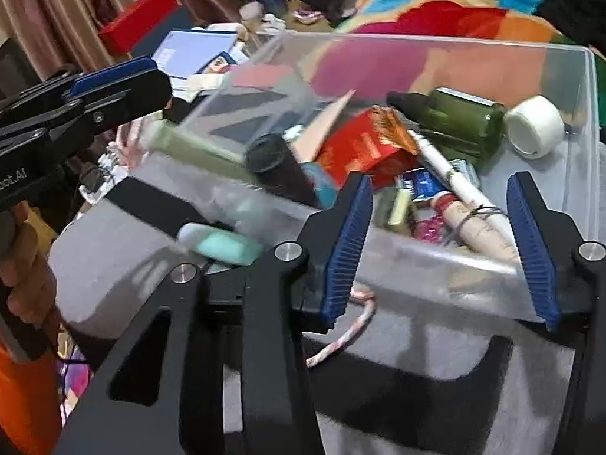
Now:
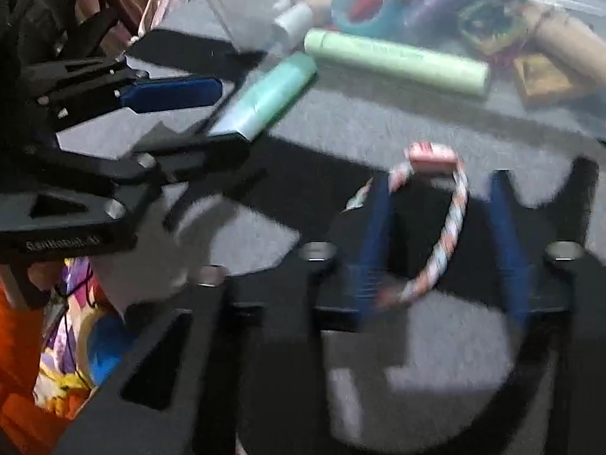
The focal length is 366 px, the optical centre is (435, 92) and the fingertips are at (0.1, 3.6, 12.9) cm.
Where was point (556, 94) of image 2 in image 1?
[478, 285]
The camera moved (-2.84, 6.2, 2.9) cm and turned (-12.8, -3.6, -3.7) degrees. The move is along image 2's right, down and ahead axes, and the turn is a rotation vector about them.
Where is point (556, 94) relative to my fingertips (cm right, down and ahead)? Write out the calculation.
Match in image 1: (478, 285)
Lens distortion: too large to triangulate
Depth by eye ≈ 14.3 cm
Right of the camera ≈ 4.9 cm
Down from the camera ≈ 0.1 cm
Offset = (right, down, depth) − fingertips = (4.9, 0.1, 14.3) − (0.1, 3.6, 12.9) = (4.8, -3.5, 1.4) cm
Between the fingers? no
